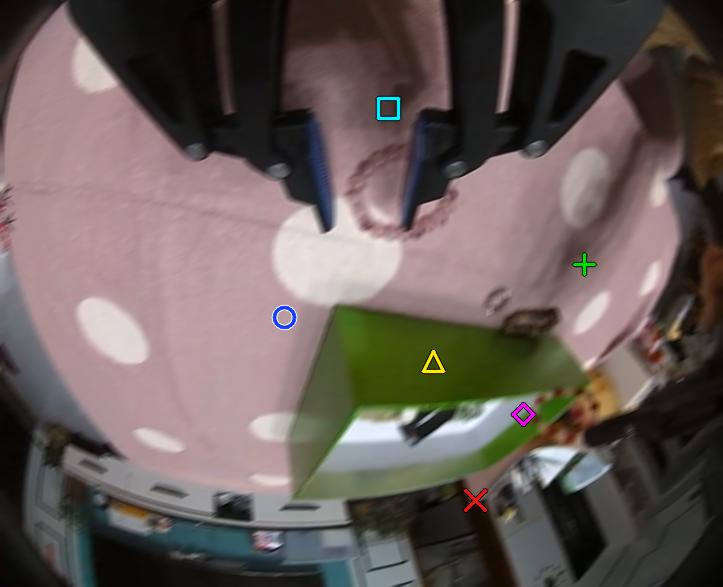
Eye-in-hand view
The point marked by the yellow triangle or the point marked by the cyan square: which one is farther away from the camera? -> the point marked by the yellow triangle
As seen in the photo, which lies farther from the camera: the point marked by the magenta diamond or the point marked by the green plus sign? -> the point marked by the magenta diamond
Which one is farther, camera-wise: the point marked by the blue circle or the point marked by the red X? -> the point marked by the red X
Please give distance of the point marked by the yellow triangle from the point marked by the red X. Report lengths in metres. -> 0.539 metres
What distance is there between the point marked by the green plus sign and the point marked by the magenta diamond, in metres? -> 0.203 metres
